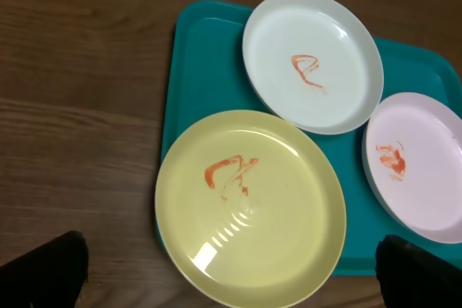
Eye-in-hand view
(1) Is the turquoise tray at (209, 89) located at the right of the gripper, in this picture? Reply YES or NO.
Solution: NO
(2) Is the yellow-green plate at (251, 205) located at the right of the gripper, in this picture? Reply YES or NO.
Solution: YES
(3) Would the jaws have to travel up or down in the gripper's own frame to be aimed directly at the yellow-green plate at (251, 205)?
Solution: down
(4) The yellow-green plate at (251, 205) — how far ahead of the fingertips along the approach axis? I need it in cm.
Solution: 16.5cm
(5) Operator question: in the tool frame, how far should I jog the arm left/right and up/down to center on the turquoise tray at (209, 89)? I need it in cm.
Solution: 2.5cm left / 2.4cm down
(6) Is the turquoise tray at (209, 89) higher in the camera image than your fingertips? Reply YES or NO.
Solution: YES
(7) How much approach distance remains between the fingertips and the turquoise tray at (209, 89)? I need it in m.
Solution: 0.256m
